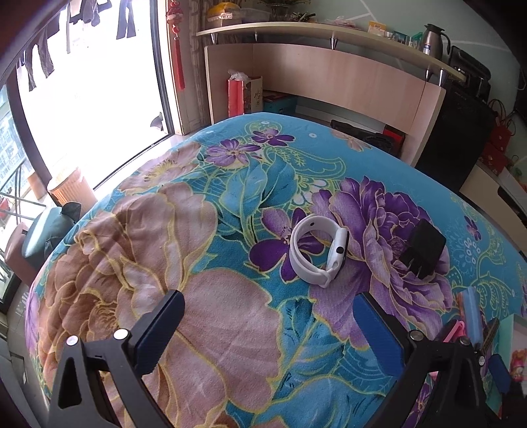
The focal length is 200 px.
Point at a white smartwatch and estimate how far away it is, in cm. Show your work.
Pixel: (313, 275)
Edge pixels: (289, 241), (345, 258)
Size in pixels = sqrt((345 - 289)^2 + (258 - 241)^2) = 59 px
True size: about 4.6 cm
Depth = focal length * true size / size in pixels = 200 * 4.6 / 59 = 15.6 cm
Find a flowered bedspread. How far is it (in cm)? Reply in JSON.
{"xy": [267, 350], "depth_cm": 12.3}
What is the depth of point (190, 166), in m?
0.232
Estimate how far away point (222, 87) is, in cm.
103.0
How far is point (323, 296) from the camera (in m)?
0.152
